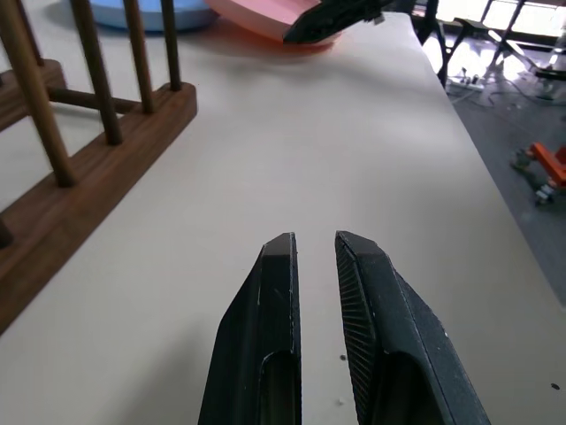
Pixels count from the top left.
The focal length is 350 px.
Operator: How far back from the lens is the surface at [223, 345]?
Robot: It's 2.5 in away.
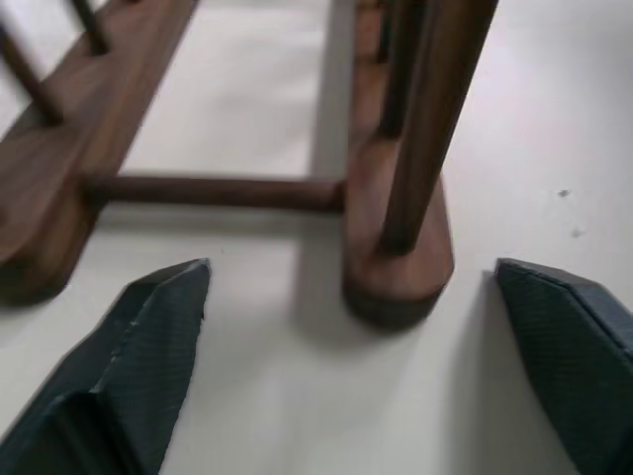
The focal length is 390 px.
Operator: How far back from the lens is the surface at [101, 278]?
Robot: It's 4.2 in away.
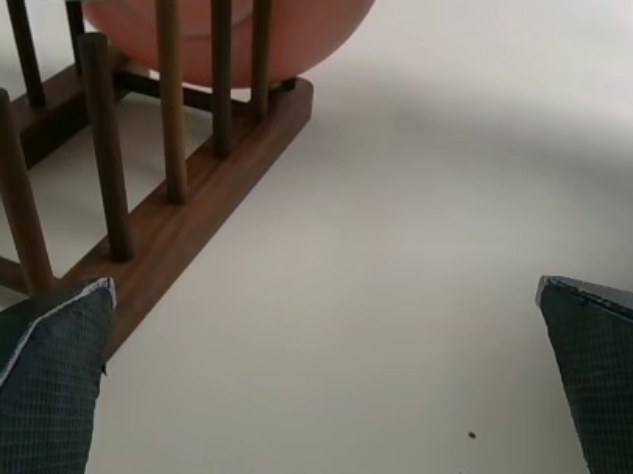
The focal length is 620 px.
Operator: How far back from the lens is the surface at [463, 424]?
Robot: It's 7.8 in away.
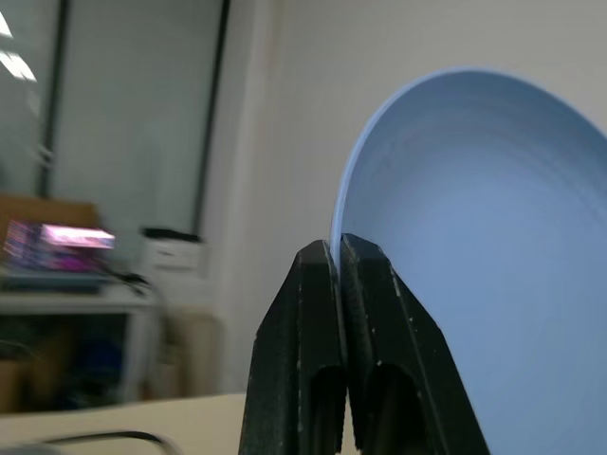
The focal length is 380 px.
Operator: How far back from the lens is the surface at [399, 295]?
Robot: It's 2.7 in away.
